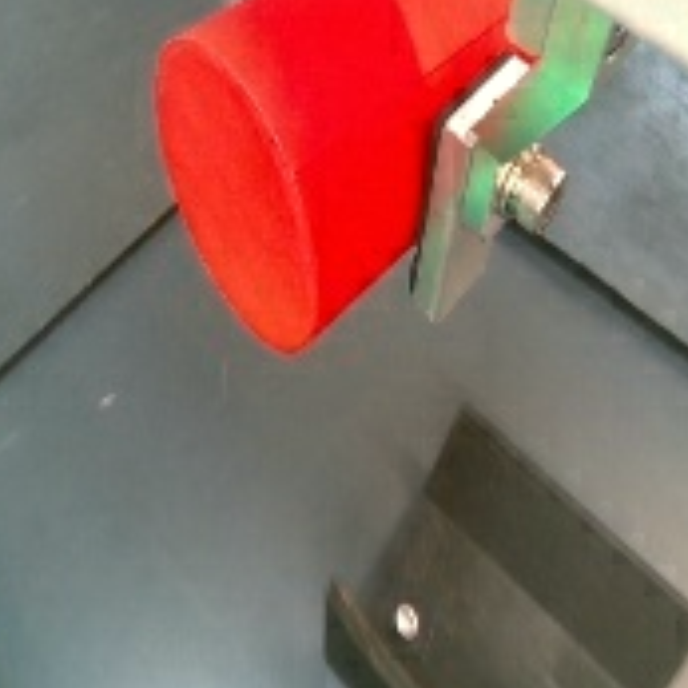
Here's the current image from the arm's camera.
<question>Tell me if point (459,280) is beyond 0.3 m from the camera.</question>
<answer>No</answer>
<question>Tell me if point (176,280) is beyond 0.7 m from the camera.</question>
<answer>No</answer>
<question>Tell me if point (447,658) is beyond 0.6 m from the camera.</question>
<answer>No</answer>
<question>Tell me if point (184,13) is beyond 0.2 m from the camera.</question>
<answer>Yes</answer>
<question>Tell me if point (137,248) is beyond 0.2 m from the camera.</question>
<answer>Yes</answer>
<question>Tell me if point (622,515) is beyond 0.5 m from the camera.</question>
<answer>No</answer>
